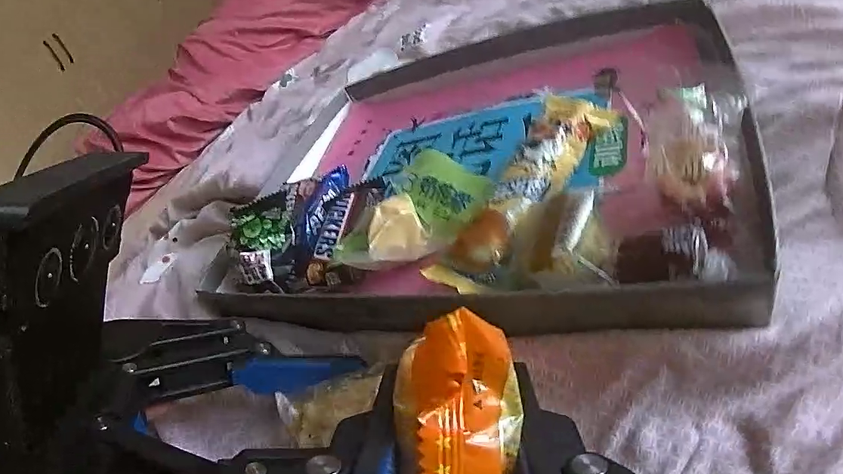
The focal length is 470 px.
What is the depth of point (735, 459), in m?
0.110
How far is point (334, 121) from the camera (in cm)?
37.6
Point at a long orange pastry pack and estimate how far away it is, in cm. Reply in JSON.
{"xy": [456, 382], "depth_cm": 8.8}
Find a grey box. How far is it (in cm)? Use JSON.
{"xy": [733, 303], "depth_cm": 12.0}
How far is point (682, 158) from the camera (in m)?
0.146
